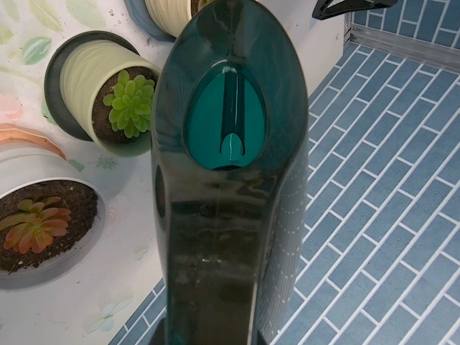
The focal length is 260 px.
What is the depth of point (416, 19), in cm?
59.5
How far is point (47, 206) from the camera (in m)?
0.269
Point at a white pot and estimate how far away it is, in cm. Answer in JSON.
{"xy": [16, 164], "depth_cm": 24.2}
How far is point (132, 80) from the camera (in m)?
0.275
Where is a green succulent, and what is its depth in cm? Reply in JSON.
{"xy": [130, 100], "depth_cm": 28.0}
